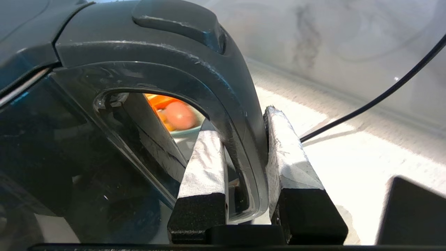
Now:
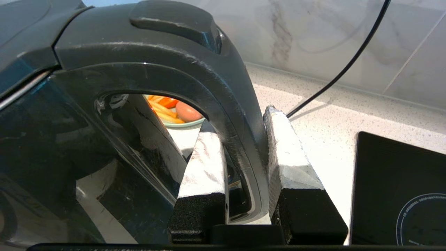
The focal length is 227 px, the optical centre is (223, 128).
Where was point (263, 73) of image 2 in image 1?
[280, 80]
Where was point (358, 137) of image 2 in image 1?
[394, 182]
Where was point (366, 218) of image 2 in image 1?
out of view
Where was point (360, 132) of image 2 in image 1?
[397, 178]
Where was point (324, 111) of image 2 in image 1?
[352, 139]
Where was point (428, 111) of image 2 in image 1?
out of view
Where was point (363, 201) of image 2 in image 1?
out of view
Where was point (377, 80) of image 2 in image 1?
[436, 110]
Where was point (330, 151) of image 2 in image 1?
[351, 194]
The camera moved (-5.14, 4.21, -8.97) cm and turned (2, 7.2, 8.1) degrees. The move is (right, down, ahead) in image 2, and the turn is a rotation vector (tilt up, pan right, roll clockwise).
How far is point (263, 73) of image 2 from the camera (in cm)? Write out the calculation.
Match in image 1: (280, 80)
Lens distortion: small
With the camera's turn undone = (280, 80) rotated by (-2, -7.2, -8.1) degrees = (244, 84)
Parallax in x = 244 - 263 = -19 px
Pixels from centre = 244 - 223 = 21 px
Depth = (focal length · move right - pixels from centre · move ahead) / parallax = (227 · (-5.14) - 21 · (-8.97)) / (-19) = (-1166.78 - (-188.37)) / (-19) = -978.41 / (-19) = 51.5 cm
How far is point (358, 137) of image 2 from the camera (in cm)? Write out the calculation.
Match in image 1: (394, 182)
Lens distortion: small
With the camera's turn undone = (394, 182) rotated by (-2, -7.2, -8.1) degrees = (360, 165)
Parallax in y = 165 - 137 = 28 px
Pixels from centre = 165 - 128 = 37 px
Depth = (focal length · move down - pixels from centre · move ahead) / parallax = (227 · 4.21 - 37 · (-8.97)) / 28 = (955.67 - (-331.89)) / 28 = 1287.56 / 28 = 46.0 cm
